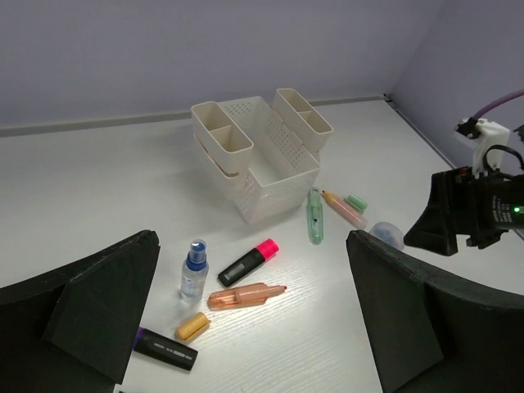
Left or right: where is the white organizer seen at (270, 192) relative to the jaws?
right
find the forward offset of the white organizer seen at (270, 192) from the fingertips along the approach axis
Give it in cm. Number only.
24.3
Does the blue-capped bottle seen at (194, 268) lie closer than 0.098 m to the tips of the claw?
No.
